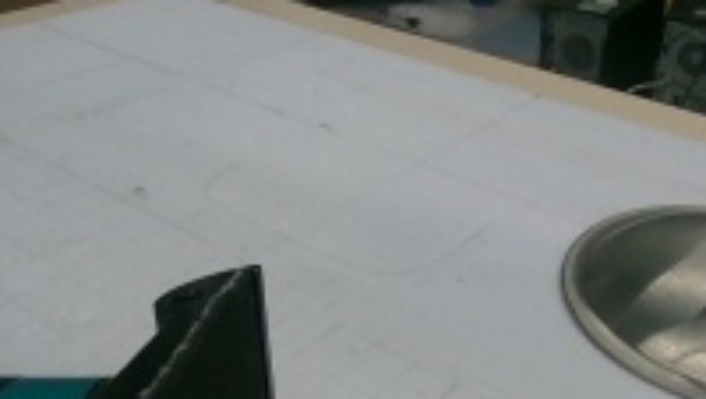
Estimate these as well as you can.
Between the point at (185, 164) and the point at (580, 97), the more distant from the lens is the point at (580, 97).
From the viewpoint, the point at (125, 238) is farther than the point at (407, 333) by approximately seventy-five millimetres.
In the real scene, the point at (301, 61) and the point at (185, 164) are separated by one hundred sixty-nine millimetres, point to point.
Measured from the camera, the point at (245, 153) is four hundred forty-eight millimetres away.
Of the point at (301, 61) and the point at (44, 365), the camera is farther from the point at (301, 61).
